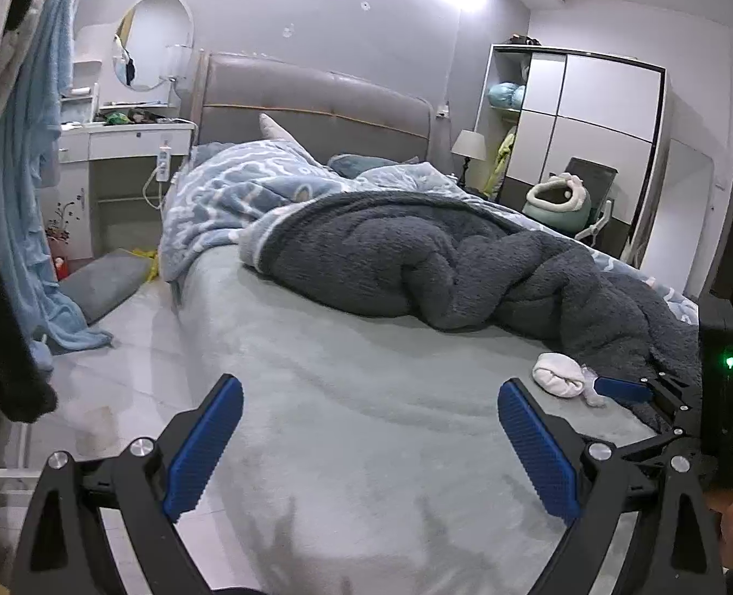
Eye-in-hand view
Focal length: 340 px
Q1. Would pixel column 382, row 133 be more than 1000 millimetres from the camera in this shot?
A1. Yes.

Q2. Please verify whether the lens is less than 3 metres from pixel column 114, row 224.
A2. Yes.

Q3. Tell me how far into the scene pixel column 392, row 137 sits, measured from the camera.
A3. Around 190.0 centimetres.

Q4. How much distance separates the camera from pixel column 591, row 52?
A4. It's roughly 146.5 centimetres from the lens.

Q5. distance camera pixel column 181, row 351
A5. About 93.4 centimetres.

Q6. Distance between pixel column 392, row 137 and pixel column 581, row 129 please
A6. Around 133.9 centimetres.

